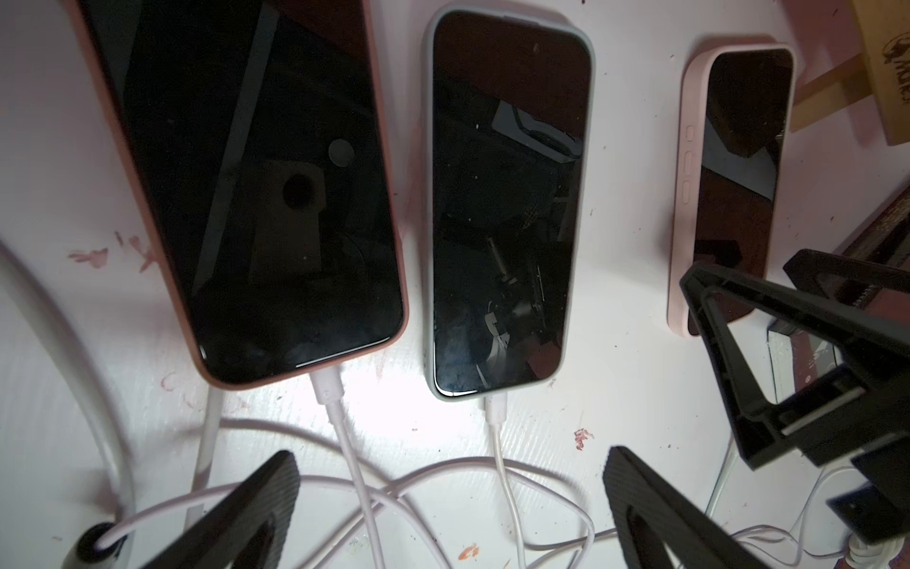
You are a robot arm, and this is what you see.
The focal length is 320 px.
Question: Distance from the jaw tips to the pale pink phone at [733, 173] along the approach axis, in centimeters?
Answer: Approx. 12.8 cm.

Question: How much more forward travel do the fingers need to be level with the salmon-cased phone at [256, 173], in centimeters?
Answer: Approx. 4.2 cm.

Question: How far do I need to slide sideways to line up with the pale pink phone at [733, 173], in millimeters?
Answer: Right 163 mm.

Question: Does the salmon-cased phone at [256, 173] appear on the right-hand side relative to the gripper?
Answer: No.

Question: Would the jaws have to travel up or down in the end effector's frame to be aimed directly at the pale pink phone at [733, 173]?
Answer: Up.

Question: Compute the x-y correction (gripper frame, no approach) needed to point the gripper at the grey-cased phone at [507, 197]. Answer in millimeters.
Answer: Right 24 mm, up 56 mm.

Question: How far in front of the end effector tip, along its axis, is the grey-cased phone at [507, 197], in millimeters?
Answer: Approx. 79 mm.

